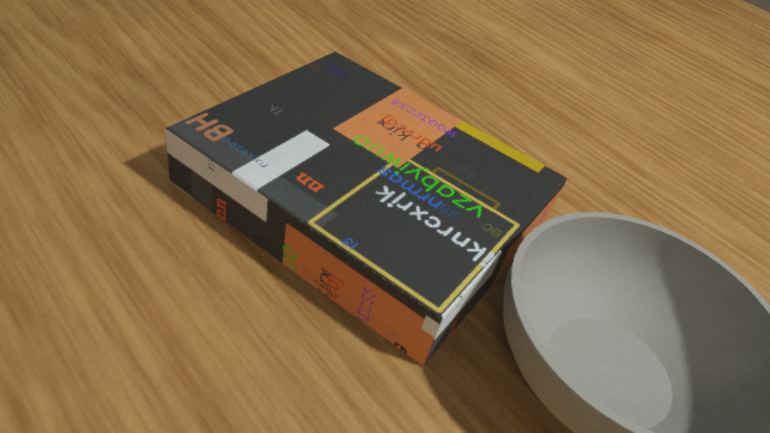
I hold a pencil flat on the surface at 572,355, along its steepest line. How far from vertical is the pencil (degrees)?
90

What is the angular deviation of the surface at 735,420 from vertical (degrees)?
39

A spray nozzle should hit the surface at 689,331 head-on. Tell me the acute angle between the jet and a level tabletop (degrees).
47

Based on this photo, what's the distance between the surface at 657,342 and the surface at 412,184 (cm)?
11.1

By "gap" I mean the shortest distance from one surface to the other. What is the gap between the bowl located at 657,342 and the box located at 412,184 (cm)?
0.5

